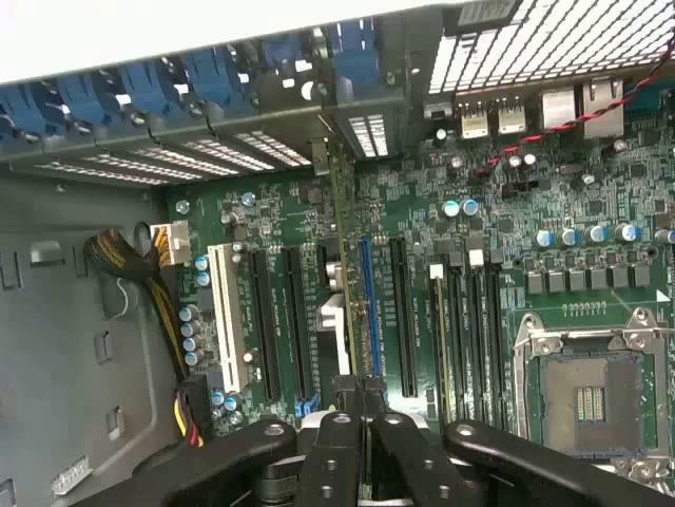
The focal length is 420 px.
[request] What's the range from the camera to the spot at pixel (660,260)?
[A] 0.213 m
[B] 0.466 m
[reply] A
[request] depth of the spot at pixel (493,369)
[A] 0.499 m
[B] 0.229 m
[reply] B
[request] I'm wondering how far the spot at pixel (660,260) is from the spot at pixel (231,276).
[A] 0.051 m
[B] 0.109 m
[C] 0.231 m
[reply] C
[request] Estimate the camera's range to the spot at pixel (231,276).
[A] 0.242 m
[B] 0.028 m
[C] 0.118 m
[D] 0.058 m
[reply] A
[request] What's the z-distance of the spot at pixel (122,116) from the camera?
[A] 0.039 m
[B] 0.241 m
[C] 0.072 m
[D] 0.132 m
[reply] D
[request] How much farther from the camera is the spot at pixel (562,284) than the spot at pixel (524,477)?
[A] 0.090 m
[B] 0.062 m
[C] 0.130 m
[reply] C
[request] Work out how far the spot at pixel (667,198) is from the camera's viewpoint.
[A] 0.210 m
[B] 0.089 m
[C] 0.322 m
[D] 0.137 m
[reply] A
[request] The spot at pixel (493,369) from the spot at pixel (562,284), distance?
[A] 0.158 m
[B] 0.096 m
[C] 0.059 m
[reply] C
